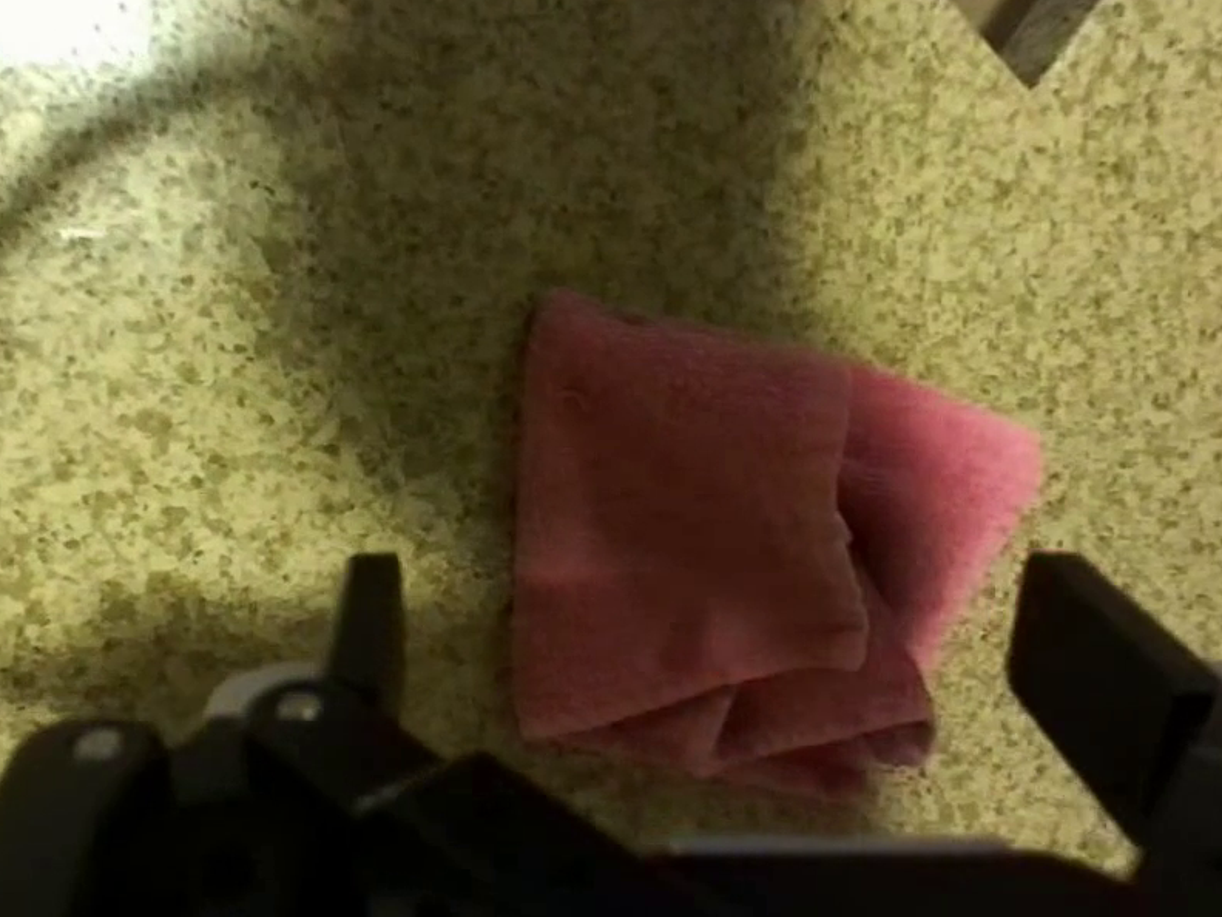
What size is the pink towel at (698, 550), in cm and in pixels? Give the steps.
Physical size ≈ 14.6 cm
Edge pixels: (518, 508), (957, 611)
Size in pixels = √((957 - 518)² + (611 - 508)²) = 451 px
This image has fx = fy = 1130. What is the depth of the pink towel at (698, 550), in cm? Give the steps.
Depth = focal length · physical size / size in pixels = 1130 · 14.6 / 451 = 36.6 cm
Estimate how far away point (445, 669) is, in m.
0.344
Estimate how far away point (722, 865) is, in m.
0.093
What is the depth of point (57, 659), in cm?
30.8
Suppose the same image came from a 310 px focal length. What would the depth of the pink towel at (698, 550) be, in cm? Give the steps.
Depth = focal length · physical size / size in pixels = 310 · 14.6 / 451 = 10.0 cm
